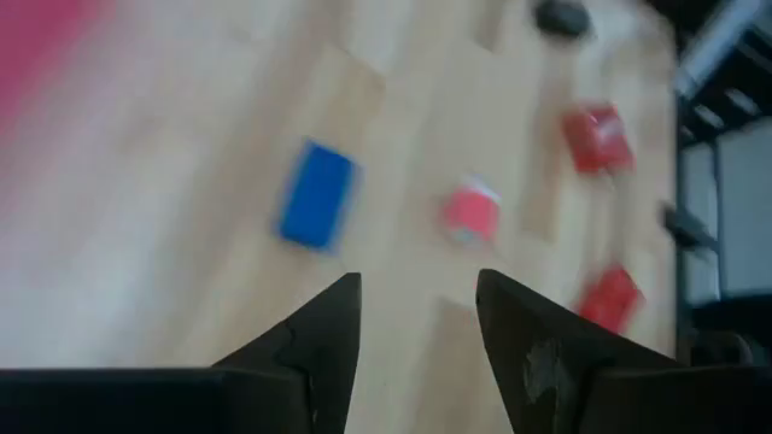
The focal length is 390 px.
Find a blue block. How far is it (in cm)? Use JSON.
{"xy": [311, 216], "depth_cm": 23.6}
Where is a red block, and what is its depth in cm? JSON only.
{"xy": [594, 128], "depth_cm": 34.5}
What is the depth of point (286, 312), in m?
0.232
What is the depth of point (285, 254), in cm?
24.0
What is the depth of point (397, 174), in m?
0.287
